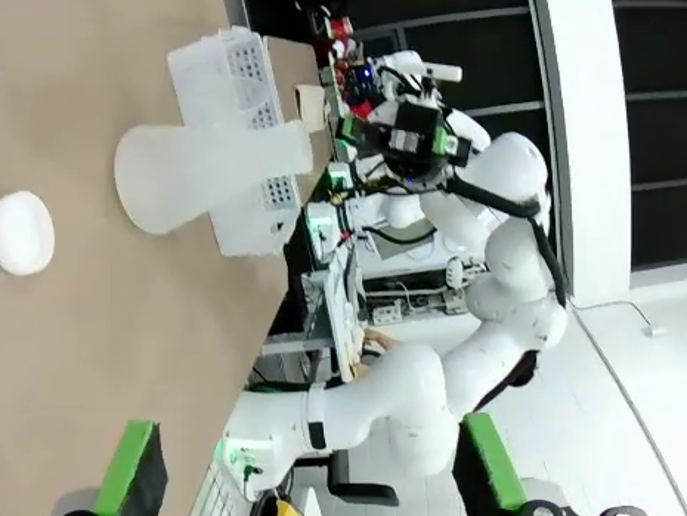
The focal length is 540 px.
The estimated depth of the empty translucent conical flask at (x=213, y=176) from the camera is 443 millimeters.
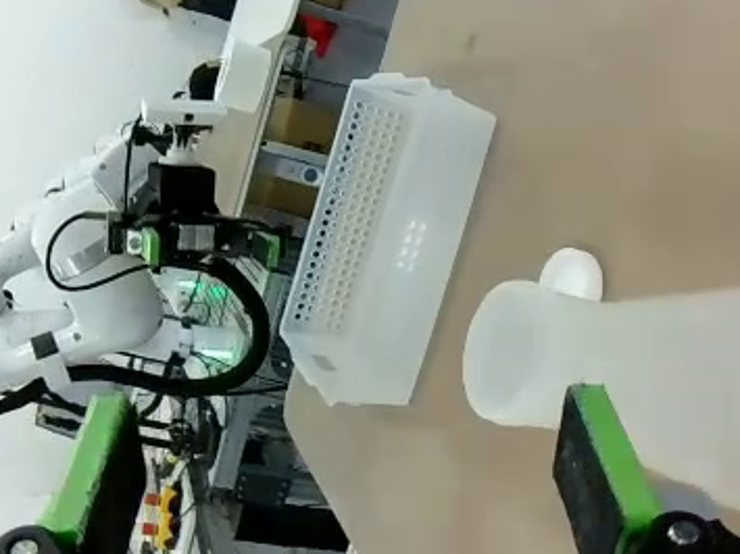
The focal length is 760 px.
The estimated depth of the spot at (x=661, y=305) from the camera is 262 millimeters.
